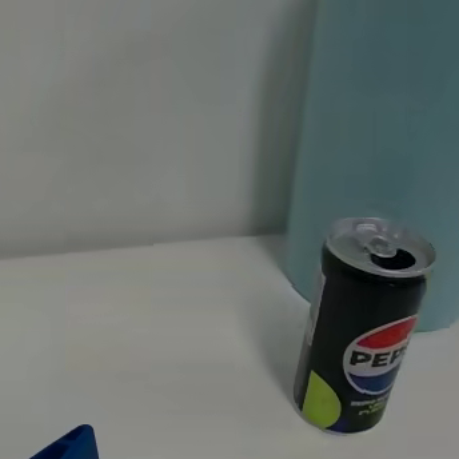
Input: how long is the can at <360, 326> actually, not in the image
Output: Judging from the image, the can at <360, 326> is about 10.9 centimeters long.
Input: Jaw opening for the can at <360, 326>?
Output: The width of the can at <360, 326> is 4.8 centimeters.
